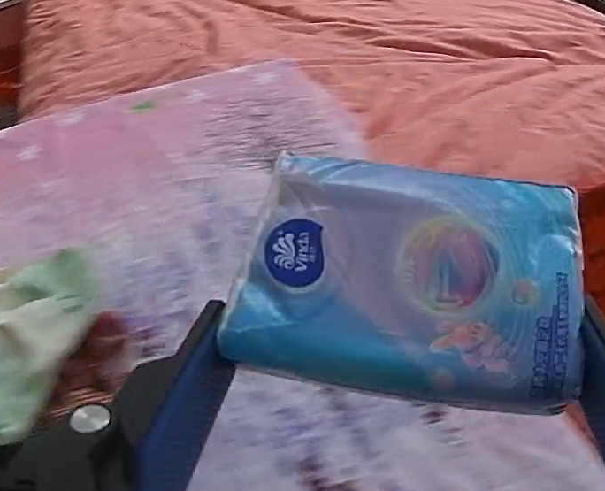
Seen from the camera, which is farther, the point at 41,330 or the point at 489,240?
the point at 41,330

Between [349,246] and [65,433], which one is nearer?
[65,433]

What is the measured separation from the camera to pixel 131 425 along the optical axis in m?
0.078

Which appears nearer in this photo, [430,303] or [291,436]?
[430,303]

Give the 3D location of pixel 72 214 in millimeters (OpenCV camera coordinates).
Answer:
(-161, -17, 356)

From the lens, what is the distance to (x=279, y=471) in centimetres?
22.8

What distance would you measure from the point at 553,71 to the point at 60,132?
3.011ft

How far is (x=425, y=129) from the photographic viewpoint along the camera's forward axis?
812 millimetres

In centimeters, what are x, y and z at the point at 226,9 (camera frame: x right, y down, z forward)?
(-20.6, -57.7, 126.3)

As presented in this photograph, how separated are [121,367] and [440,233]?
0.212 m

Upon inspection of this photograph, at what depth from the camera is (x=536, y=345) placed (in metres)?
0.094

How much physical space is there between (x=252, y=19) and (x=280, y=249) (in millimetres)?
1228

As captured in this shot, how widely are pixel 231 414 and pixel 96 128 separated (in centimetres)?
28.6

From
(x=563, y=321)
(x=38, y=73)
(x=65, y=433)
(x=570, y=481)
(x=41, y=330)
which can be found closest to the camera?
(x=65, y=433)

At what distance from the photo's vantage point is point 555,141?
2.522ft

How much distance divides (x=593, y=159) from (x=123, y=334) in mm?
738

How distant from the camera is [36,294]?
26.0 centimetres

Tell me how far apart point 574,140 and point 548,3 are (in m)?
0.697

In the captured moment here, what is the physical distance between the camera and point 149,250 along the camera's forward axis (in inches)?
12.91

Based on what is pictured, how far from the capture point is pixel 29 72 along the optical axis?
1184 millimetres

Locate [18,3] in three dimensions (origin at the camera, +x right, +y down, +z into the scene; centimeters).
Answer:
(-102.6, -77.6, 156.9)

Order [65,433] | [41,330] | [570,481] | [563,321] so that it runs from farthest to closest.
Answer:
1. [41,330]
2. [570,481]
3. [563,321]
4. [65,433]

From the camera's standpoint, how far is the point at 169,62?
104.4cm
